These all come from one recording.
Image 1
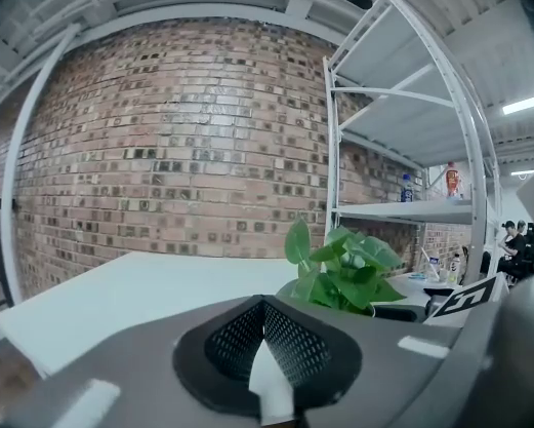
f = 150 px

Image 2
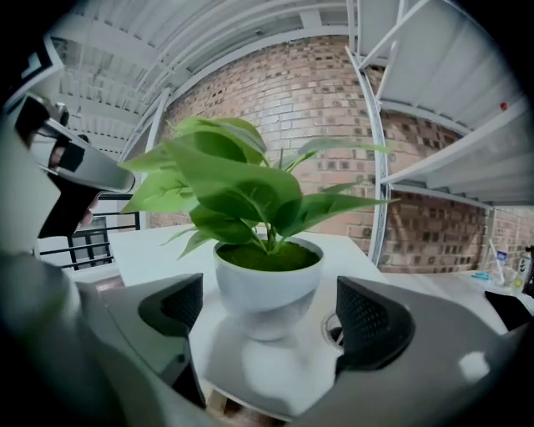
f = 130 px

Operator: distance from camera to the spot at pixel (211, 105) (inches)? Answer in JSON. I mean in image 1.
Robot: {"estimate_in": 24}
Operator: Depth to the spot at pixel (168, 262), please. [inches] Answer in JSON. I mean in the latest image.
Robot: {"estimate_in": 8}
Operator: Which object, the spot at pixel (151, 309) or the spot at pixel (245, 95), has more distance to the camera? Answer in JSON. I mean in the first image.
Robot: {"estimate": "spot at pixel (245, 95)"}
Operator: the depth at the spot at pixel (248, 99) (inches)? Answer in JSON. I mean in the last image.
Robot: {"estimate_in": 26}
